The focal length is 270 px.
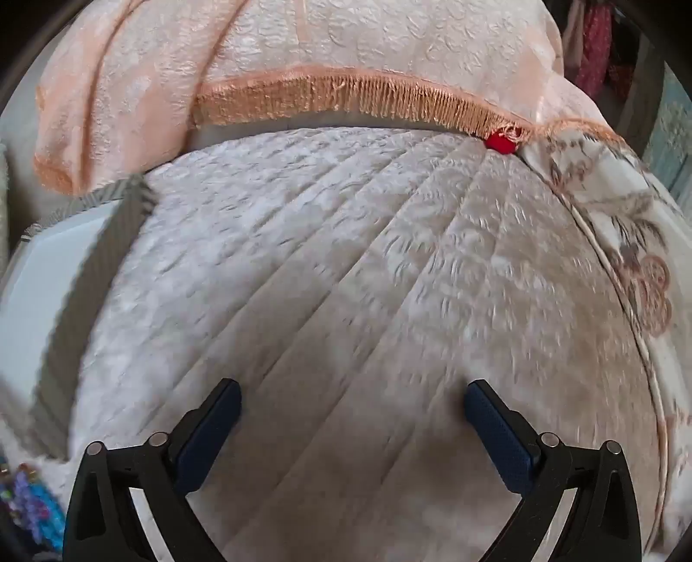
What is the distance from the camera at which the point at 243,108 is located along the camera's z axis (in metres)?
0.205

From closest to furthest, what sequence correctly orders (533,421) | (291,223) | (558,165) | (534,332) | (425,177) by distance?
(533,421) < (534,332) < (291,223) < (425,177) < (558,165)

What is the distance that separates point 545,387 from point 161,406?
0.218 meters

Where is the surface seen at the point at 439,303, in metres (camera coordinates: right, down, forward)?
(0.052, -0.002, 0.147)

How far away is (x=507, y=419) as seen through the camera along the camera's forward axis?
7.6 cm

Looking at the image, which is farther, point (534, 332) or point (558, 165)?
point (558, 165)

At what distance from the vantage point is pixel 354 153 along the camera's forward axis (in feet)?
0.765

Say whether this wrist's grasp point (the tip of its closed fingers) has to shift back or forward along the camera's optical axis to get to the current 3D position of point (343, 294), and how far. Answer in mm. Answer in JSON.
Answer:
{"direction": "forward", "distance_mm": 20}

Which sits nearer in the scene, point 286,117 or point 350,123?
point 286,117

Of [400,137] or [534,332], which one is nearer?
[534,332]

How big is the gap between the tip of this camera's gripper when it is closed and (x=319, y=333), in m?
0.029

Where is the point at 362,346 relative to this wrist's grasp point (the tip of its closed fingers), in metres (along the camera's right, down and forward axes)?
(0.006, -0.017, 0.004)

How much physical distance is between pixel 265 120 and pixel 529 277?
0.292 metres

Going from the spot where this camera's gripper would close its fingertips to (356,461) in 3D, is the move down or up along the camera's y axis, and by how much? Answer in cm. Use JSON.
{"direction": "down", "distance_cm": 3.2}

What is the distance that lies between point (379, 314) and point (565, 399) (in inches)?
5.18

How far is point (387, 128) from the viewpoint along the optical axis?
0.873ft

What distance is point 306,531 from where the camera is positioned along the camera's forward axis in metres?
0.085

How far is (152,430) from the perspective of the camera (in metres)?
0.103

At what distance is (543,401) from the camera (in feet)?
0.383

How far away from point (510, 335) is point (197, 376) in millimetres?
180

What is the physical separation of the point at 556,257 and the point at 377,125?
24.0 cm

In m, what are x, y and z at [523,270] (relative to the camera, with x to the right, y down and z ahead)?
(0.129, -0.027, 0.166)

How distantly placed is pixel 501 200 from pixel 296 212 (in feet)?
0.627

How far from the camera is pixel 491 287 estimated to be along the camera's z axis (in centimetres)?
15.5

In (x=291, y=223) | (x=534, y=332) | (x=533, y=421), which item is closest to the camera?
(x=533, y=421)

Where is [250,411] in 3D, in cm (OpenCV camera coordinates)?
(-4.6, 5.0, 11.4)

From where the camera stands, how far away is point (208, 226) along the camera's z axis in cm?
17.9
